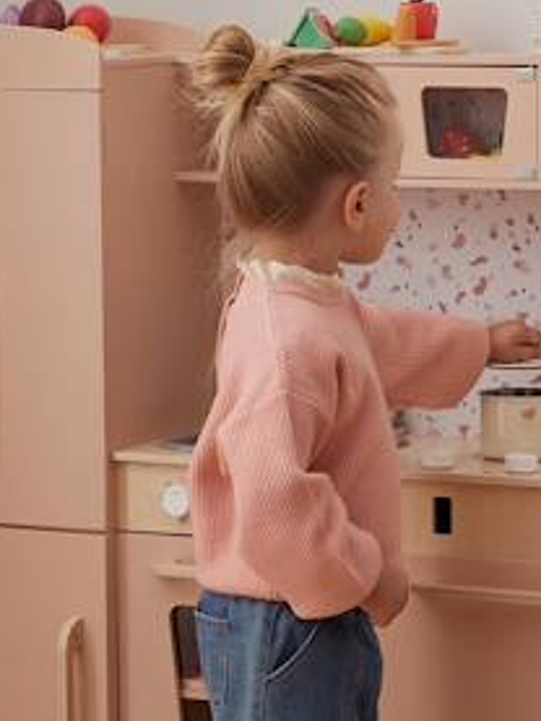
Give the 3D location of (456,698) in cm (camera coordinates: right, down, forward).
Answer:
(24, 43, 358)

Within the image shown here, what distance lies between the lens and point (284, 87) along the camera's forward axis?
3361 millimetres

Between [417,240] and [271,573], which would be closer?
[271,573]

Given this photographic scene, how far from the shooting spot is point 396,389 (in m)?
3.56

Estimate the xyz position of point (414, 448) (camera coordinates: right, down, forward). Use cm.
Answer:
(19, 12, 379)

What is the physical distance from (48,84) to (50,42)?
6 centimetres

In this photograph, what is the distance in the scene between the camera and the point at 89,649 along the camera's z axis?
3801 millimetres

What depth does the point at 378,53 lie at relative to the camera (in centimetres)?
373

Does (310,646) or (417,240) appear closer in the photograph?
(310,646)

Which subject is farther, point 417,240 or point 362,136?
point 417,240

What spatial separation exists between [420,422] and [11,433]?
1.92 feet

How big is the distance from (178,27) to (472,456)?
790 mm

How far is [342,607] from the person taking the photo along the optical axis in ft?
10.9

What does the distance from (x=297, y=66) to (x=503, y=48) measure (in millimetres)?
598

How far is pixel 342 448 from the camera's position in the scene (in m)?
3.38

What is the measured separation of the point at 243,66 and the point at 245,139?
106mm

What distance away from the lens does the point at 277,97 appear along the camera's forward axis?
3.35 metres

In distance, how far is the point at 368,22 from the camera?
12.5ft

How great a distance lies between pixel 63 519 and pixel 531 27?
0.93 meters

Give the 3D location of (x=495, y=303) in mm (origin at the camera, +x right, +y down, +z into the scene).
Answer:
(314, -80, 3931)

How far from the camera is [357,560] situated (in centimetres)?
331
